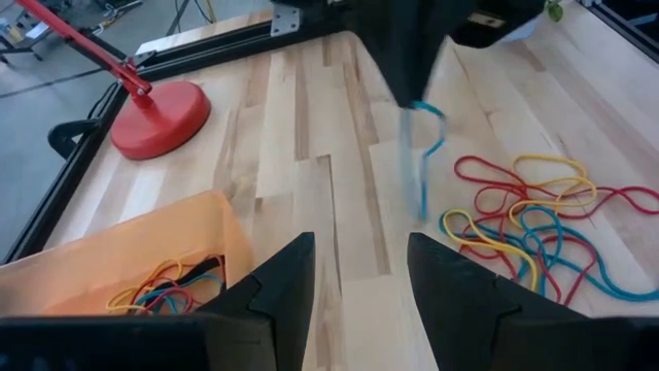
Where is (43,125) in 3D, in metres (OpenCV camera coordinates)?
(-2.064, -0.452, 2.358)

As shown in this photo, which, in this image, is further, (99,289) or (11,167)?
(11,167)

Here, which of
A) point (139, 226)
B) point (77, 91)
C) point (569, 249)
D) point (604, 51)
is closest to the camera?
point (569, 249)

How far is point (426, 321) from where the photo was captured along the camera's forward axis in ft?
0.295

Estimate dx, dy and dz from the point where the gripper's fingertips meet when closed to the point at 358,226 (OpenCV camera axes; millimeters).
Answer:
(14, 16, 200)

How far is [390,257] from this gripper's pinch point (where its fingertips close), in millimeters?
182

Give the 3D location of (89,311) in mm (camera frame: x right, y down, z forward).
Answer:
(-235, 119, 319)

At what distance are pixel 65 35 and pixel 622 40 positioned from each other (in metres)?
0.678

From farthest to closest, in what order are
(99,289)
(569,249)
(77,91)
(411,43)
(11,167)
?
(77,91) → (11,167) → (99,289) → (569,249) → (411,43)

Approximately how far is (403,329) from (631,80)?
1.144 ft

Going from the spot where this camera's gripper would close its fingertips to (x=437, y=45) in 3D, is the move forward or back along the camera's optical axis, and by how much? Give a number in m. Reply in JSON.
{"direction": "forward", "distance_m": 0.099}

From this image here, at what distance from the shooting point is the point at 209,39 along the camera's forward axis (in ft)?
1.983

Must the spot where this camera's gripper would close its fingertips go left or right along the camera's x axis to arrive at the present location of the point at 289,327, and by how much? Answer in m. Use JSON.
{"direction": "left", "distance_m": 0.019}

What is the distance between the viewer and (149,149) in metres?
0.443

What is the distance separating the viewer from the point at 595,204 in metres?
0.270

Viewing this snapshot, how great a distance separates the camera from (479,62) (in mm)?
417

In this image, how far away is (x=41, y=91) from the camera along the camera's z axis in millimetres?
2719

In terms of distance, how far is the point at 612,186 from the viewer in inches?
10.88

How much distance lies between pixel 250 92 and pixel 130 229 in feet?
0.906

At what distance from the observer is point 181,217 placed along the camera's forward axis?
30.0 cm

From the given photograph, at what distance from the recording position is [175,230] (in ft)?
1.010

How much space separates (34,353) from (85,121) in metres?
0.587

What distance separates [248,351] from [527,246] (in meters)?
0.268

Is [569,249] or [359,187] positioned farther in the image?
[359,187]

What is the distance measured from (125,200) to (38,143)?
250.7 cm

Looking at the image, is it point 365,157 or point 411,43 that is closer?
point 411,43

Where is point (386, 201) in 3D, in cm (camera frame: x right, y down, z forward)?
(5.2, 1.2, 32.0)
